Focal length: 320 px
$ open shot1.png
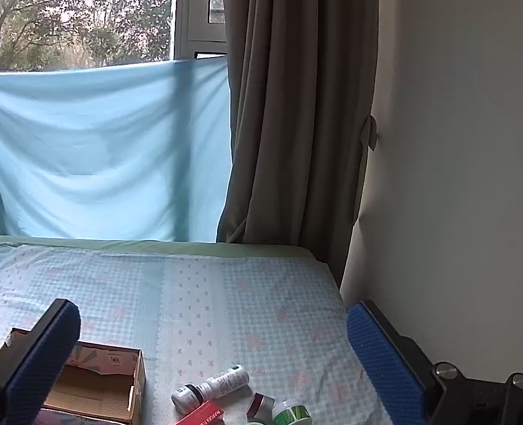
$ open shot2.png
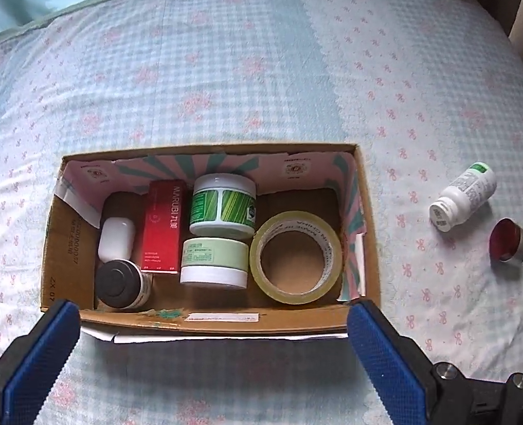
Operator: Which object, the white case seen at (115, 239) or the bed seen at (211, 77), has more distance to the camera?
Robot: the bed
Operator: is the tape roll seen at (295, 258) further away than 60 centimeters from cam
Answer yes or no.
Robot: no
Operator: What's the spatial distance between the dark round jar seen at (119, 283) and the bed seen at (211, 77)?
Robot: roughly 31.7 centimeters
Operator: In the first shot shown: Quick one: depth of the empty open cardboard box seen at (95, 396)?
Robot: roughly 51.2 centimeters
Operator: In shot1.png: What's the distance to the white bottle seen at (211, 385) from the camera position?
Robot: roughly 56.6 centimeters
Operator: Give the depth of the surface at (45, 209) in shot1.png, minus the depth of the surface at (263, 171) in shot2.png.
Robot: 80.4 centimeters
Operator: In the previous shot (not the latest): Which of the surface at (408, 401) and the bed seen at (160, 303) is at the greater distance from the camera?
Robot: the bed seen at (160, 303)
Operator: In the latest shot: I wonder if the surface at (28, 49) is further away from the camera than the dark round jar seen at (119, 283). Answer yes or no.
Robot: yes
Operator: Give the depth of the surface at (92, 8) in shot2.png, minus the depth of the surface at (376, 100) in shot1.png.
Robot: -45.6 centimeters
